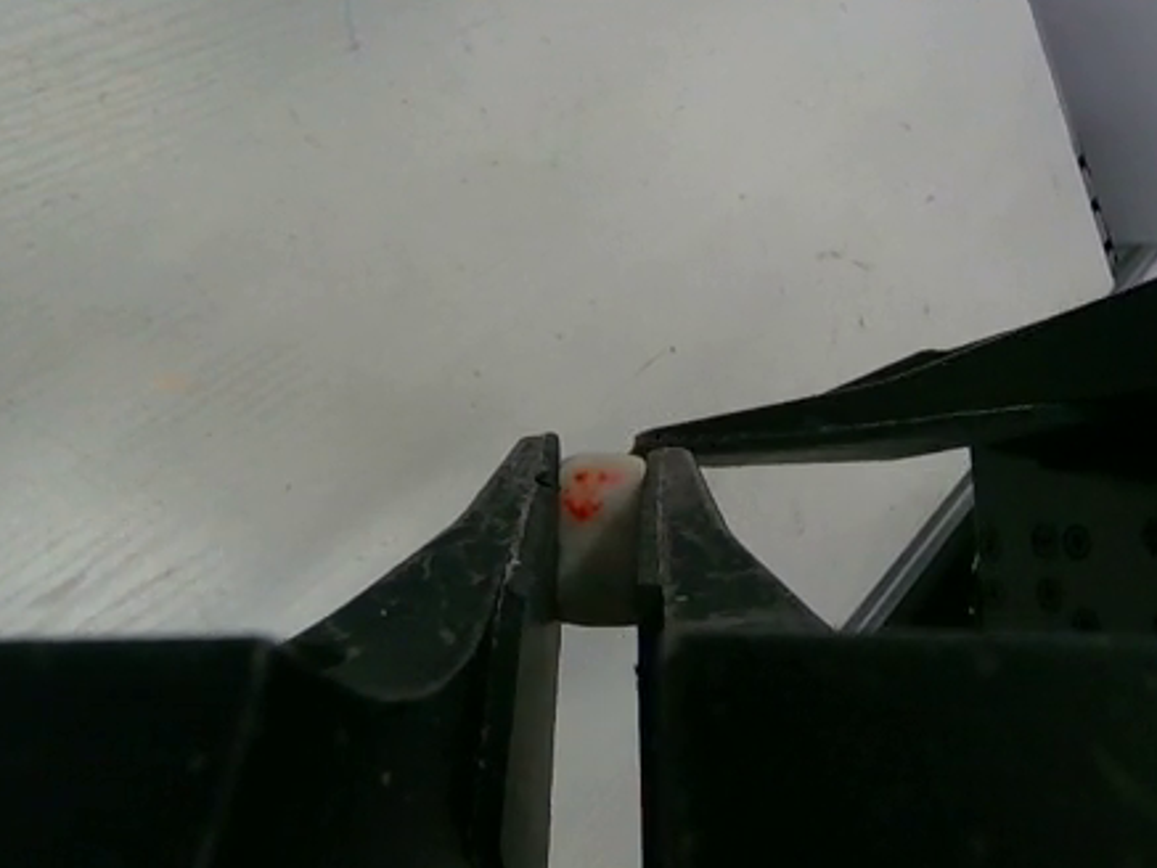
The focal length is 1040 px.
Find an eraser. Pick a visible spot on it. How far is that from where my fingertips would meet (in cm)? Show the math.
Where the fingertips would meet: pixel (609, 468), depth ≈ 14.9 cm
Eraser: pixel (599, 485), depth ≈ 13.1 cm
Ahead = object depth − fingertip depth = 13.1 − 14.9 = -1.8 cm
Right of the fingertips ≈ -0.1 cm
Down from the fingertips ≈ 0.0 cm
Total distance = √(ahead² + right² + down²) = √((-1.8)² + (-0.1)² + 0.0²) = 1.8 cm
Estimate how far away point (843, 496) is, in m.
0.456
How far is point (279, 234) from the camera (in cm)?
29.4
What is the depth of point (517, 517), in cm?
11.1
